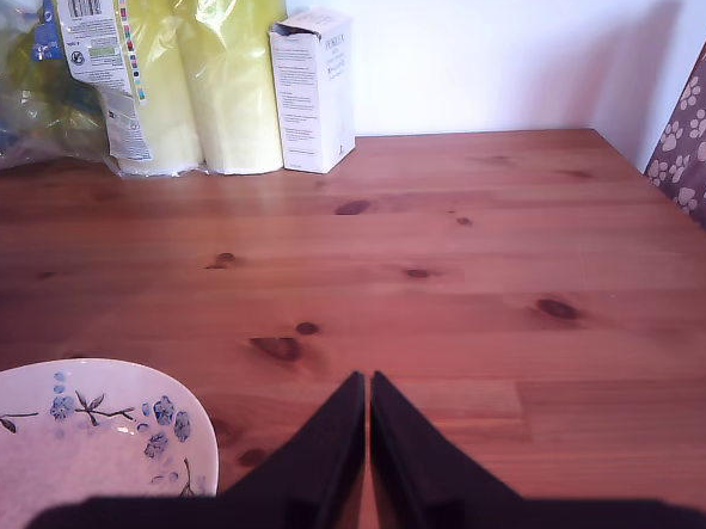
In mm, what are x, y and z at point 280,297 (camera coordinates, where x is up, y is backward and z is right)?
(-25, -409, -55)

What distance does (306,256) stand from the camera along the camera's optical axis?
1.510 ft

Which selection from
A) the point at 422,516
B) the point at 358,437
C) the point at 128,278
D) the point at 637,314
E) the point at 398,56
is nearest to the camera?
the point at 422,516

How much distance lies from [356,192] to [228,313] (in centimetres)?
22.6

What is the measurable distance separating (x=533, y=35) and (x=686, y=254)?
13.84 inches

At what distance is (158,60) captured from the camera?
0.556 m

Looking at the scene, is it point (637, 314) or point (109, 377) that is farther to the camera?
point (637, 314)

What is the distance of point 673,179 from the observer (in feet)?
1.930

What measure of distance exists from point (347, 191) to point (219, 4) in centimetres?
21.9

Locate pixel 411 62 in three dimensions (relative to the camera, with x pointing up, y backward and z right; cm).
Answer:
(24.8, -67.2, 7.2)

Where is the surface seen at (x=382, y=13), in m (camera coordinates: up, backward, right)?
(0.294, -0.643, 0.035)

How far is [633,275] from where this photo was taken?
0.413 meters

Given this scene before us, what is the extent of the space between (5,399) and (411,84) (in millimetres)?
560

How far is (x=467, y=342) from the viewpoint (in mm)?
354

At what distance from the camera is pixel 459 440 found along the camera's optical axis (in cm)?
28.7

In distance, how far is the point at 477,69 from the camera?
2.221ft

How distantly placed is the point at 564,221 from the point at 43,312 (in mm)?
438

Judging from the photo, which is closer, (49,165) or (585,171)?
(585,171)

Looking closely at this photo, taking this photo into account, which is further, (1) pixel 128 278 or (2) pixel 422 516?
(1) pixel 128 278

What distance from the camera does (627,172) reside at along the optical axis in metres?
0.578

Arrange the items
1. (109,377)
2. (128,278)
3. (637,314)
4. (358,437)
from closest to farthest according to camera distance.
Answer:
1. (358,437)
2. (109,377)
3. (637,314)
4. (128,278)

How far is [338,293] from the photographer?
41.1 cm

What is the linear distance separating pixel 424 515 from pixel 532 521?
0.071 ft
